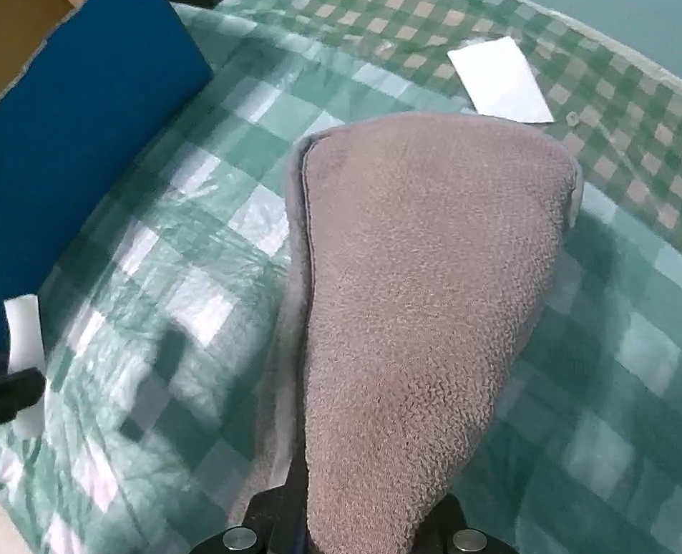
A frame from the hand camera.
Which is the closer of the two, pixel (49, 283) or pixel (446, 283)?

pixel (446, 283)

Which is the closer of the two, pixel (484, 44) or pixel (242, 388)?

pixel (242, 388)

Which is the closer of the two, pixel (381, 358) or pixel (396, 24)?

pixel (381, 358)

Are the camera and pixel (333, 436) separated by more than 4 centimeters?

yep

